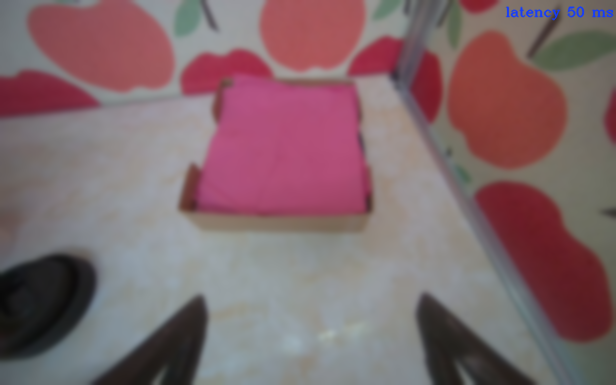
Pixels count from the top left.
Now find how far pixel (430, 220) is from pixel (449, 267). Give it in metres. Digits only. 0.055
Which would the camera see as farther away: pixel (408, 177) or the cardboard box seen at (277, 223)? pixel (408, 177)
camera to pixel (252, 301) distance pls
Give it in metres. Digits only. 0.233
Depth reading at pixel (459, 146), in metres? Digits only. 0.366
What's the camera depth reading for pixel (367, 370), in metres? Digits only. 0.205
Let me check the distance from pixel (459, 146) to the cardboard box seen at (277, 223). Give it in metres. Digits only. 0.332
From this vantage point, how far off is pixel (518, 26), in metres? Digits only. 0.255
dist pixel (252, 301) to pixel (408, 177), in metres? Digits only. 0.253
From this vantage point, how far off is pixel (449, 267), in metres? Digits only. 0.252
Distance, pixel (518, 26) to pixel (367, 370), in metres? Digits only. 0.395
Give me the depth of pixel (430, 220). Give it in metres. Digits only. 0.279
